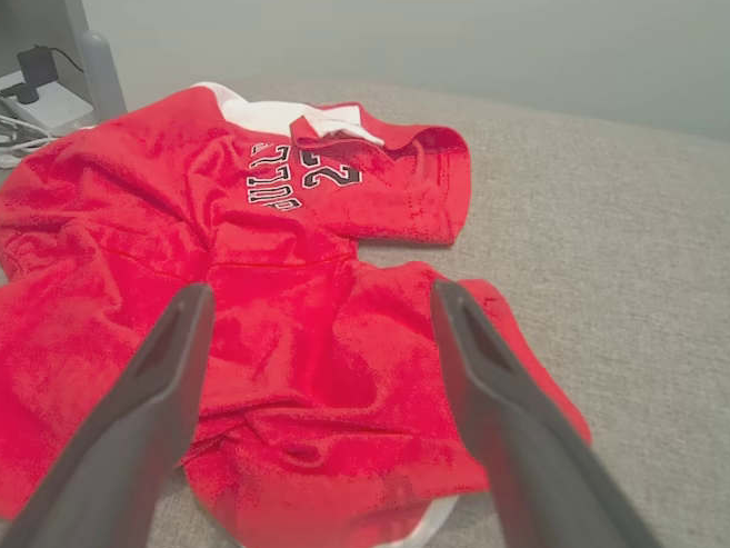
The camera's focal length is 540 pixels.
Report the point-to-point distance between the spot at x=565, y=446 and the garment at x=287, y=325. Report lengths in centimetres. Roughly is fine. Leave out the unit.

14

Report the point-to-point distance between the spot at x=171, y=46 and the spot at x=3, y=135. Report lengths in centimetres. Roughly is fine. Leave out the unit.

57

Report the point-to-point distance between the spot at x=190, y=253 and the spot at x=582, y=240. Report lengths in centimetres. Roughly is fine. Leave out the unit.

19

